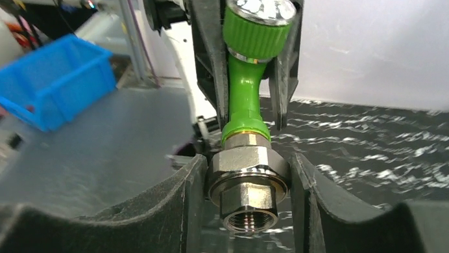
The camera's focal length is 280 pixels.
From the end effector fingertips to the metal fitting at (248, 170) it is 29 mm.
